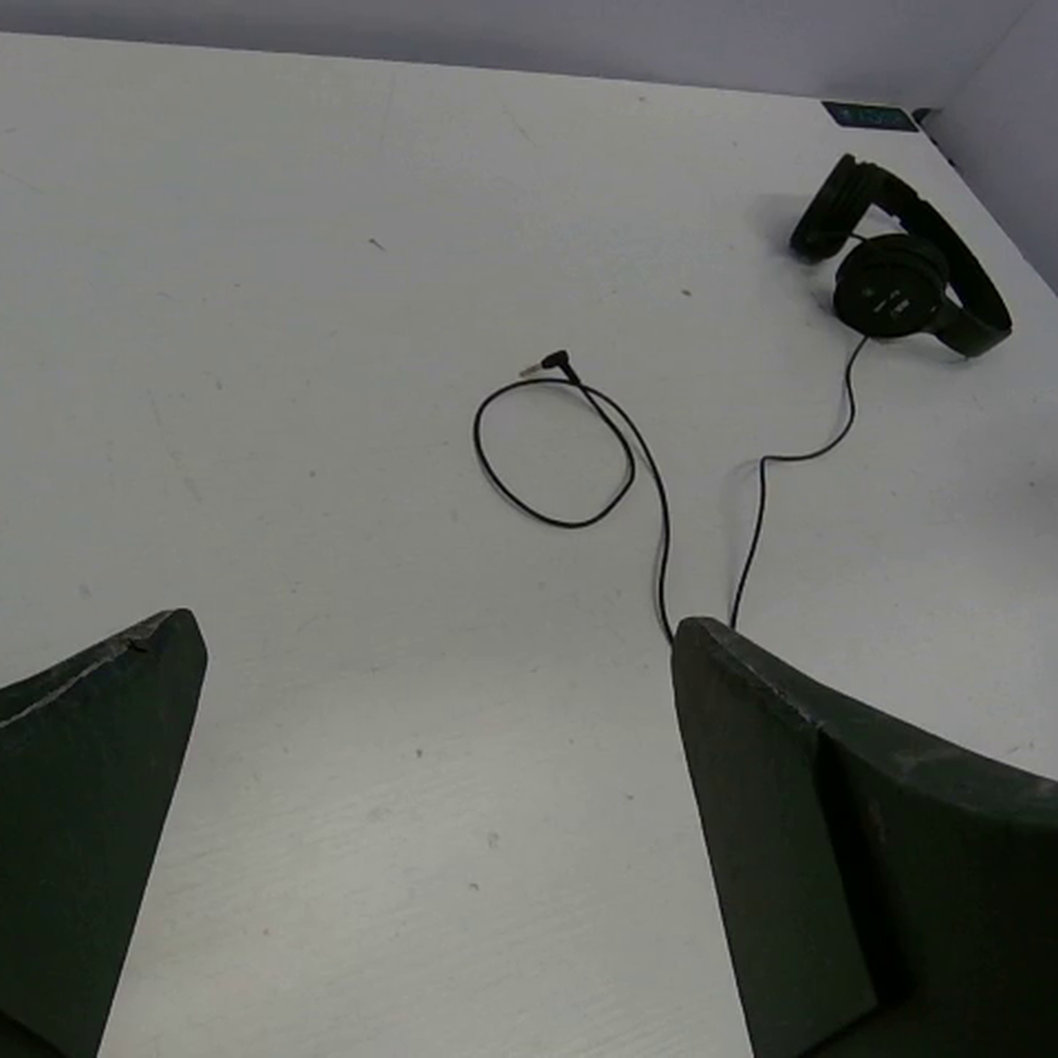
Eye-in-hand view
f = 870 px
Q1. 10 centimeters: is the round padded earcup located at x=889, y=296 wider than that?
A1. no

